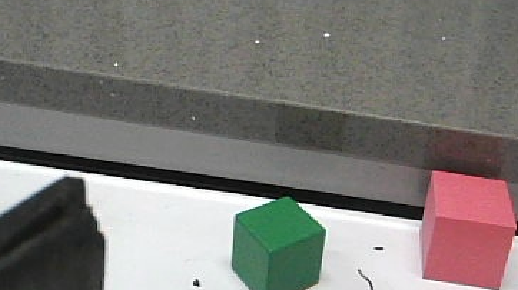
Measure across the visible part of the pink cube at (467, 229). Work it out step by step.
Actual span ~ 8.2 cm
Edges: (459, 283), (476, 177)
Apparent span = sqrt((476 - 459)**2 + (283 - 177)**2) = 107 px
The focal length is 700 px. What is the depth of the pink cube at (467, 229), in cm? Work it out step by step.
Distance from the camera = focal length * actual span / apparent span = 700 * 8.2 / 107 = 53.6 cm
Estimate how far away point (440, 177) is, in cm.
55.5
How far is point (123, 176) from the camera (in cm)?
60.7
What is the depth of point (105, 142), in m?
0.598
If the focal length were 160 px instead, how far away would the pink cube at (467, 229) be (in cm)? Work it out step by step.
Distance from the camera = focal length * actual span / apparent span = 160 * 8.2 / 107 = 12.3 cm
